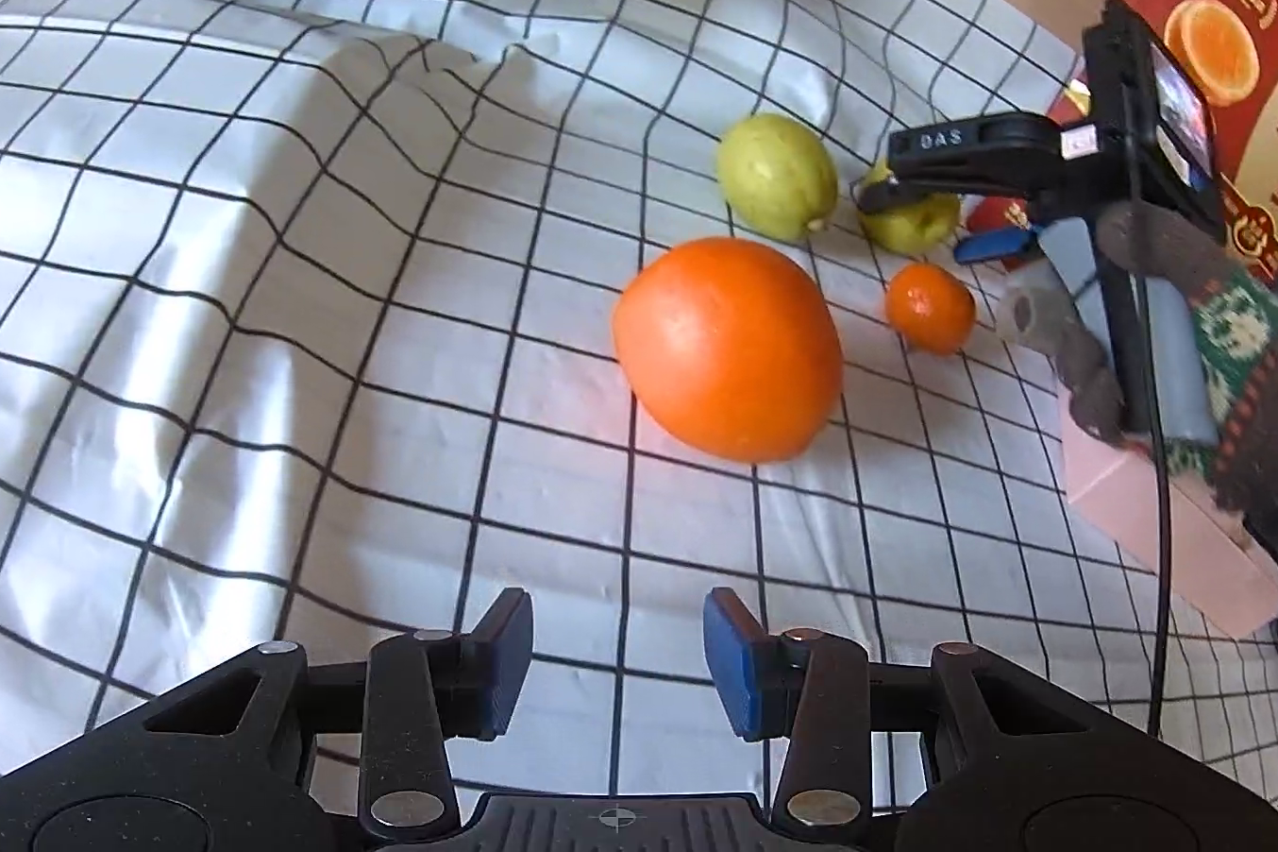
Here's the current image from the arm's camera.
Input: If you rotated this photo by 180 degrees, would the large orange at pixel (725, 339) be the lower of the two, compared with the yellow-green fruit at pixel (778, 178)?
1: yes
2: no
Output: 2
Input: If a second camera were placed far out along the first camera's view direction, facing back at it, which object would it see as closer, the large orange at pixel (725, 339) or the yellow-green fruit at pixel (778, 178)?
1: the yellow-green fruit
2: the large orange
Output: 1
